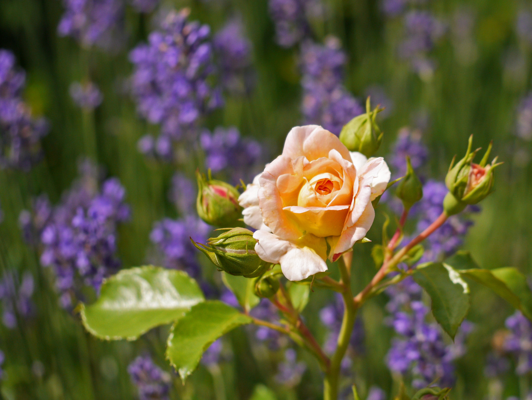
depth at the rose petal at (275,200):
264 millimeters
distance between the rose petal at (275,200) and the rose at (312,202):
13 millimeters
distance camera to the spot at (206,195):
310 millimeters
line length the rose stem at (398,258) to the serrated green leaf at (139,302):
118 millimeters
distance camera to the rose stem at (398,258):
301 millimeters
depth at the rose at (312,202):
263 millimeters
